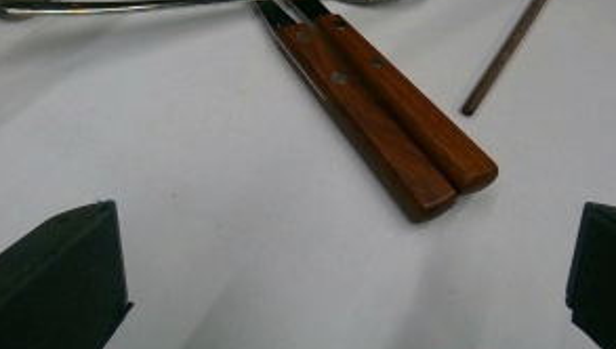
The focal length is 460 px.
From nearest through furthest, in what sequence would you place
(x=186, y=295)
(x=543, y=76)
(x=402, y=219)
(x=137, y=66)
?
(x=186, y=295) < (x=402, y=219) < (x=137, y=66) < (x=543, y=76)

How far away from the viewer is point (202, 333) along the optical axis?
11.9 cm

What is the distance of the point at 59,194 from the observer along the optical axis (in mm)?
139

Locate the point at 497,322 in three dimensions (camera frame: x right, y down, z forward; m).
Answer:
(0.054, 0.043, 0.130)

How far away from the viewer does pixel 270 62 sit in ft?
0.61

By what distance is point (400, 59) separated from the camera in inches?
7.77

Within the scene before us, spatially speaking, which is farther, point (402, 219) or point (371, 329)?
point (402, 219)

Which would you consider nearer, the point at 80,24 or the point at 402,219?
the point at 402,219

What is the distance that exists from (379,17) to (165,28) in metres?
0.10

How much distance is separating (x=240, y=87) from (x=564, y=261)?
12.8cm

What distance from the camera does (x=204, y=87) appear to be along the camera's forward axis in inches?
6.84

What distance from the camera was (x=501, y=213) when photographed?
154 millimetres

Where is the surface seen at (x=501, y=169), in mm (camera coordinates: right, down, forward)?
(70, -2, 166)

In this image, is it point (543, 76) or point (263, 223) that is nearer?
point (263, 223)

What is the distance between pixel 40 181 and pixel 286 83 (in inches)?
3.65

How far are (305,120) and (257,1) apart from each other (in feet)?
0.23

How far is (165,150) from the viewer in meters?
0.15

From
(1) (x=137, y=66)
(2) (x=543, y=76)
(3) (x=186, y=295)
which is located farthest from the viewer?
(2) (x=543, y=76)

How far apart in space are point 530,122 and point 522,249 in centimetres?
6.1

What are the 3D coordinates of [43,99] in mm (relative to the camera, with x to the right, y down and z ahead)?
(-94, -26, 161)

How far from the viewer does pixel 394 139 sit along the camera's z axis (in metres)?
0.15

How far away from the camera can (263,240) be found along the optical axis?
0.14 m

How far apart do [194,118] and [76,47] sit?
0.06 meters
